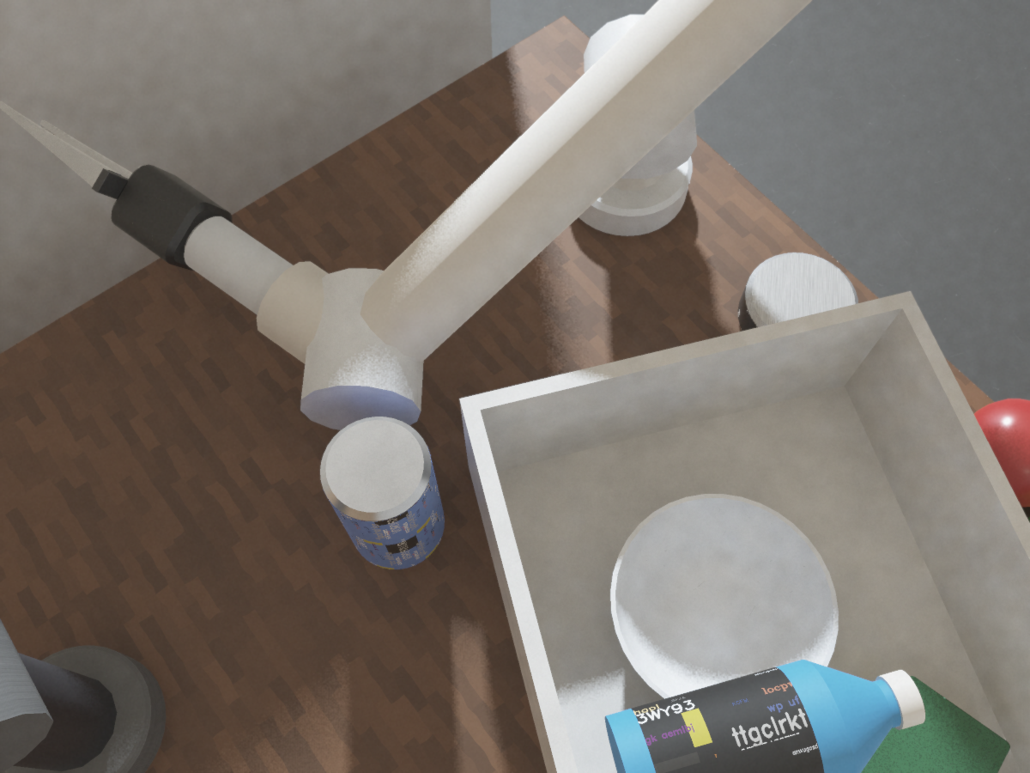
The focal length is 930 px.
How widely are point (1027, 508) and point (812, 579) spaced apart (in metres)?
0.19

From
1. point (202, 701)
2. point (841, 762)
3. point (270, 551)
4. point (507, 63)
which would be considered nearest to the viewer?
point (841, 762)

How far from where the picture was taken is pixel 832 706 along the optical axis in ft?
1.63

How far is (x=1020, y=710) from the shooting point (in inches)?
22.60

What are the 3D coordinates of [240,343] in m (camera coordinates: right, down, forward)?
(-0.213, -0.034, 0.725)

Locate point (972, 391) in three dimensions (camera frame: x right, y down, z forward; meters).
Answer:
(0.346, 0.004, 0.706)

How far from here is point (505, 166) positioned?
1.871 feet

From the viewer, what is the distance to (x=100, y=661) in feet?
1.93

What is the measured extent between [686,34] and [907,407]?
285 mm

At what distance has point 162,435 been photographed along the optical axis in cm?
69.2

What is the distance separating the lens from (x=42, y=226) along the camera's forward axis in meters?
0.83

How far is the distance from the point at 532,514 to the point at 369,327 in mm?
178

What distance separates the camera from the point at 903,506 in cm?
65.9

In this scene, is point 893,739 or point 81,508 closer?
point 893,739

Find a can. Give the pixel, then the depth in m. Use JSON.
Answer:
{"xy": [384, 491], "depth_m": 0.545}

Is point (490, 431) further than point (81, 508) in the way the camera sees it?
No

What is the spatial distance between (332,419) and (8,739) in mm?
268

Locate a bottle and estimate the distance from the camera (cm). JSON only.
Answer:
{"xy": [767, 723], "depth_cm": 49.6}

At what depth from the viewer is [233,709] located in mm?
610
